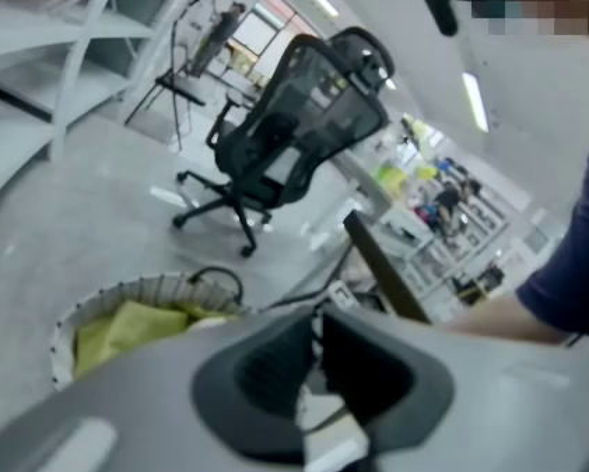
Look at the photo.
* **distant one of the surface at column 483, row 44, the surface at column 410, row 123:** surface at column 410, row 123
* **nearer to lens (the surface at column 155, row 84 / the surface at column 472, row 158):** surface at column 155, row 84
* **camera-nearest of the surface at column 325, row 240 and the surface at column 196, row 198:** surface at column 196, row 198
